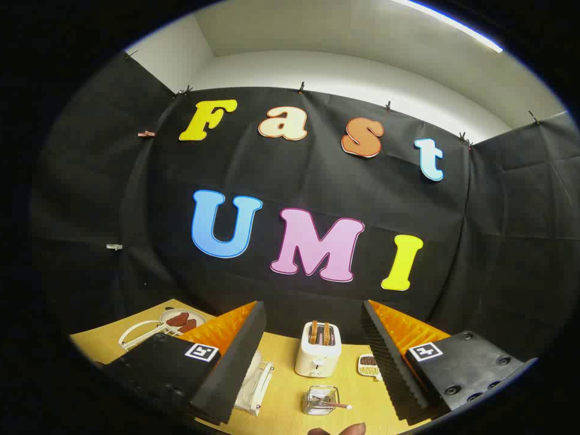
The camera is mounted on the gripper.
> Depth to the toaster at <318, 349>, please. Report lengths in cm.
42.6
> Depth to the spot at pixel <203, 136>, please. Report lengths in cm.
87.1
> Depth to the spot at pixel <320, 353>, please. Report lengths in cm.
40.9
> Depth to the spot at pixel <271, 171>, please. Report lengths in cm.
82.6
> Depth to the spot at pixel <267, 146>, please. Report lengths in cm.
84.2
> Depth to the spot at pixel <449, 119>, please. Report lengths in cm.
88.3
